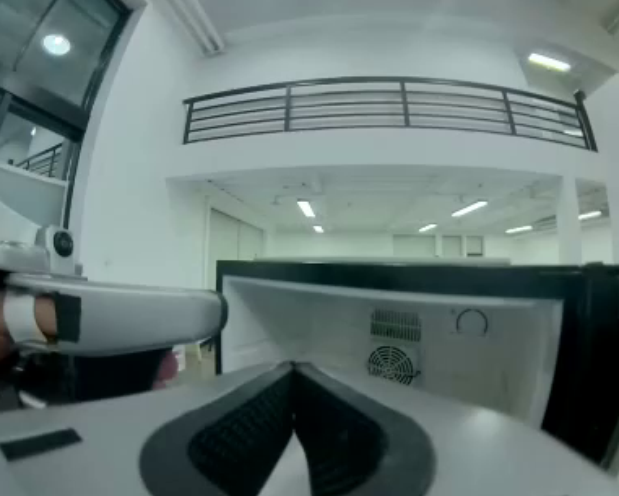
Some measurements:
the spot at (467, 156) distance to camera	2.5 m.
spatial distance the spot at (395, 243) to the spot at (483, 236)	2.6 m.
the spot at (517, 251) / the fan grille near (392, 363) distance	8.2 m.
